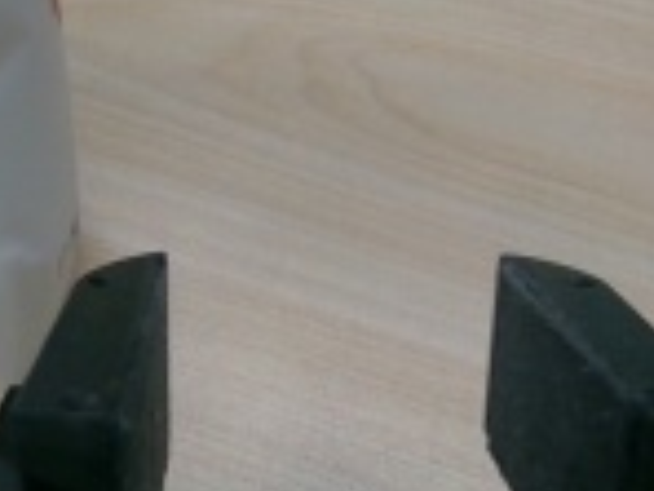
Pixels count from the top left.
Input: Of the two, point (117, 6) and point (404, 387), which one is farther back?
A. point (117, 6) B. point (404, 387)
Output: A
Input: What is the distance between the camera and point (576, 50)?
A. 68.9 centimetres B. 21.9 centimetres C. 32.1 centimetres D. 47.0 centimetres
Output: B
Input: Depth to point (236, 435), please.
A. 15.1 centimetres B. 9.2 centimetres
Output: A
Input: How far into the scene is point (285, 134), counting from the camera?
A. 19.5 centimetres B. 13.7 centimetres
Output: A
